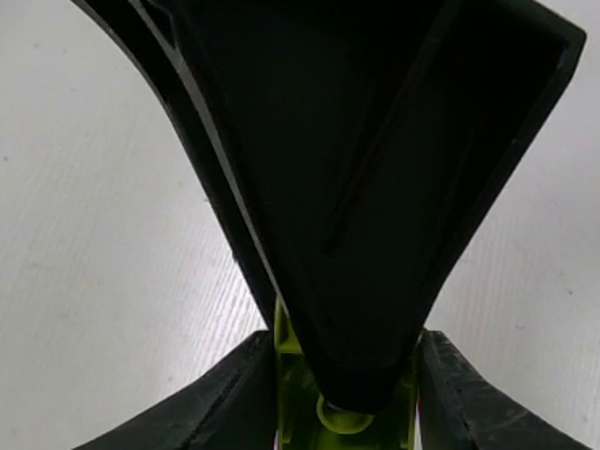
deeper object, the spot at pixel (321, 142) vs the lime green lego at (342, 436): the lime green lego at (342, 436)
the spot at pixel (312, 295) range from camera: 5 inches
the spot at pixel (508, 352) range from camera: 13 inches
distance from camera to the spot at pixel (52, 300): 15 inches
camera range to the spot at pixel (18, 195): 16 inches
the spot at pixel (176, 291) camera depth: 15 inches
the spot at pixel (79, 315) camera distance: 15 inches
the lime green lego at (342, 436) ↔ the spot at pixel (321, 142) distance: 3 inches
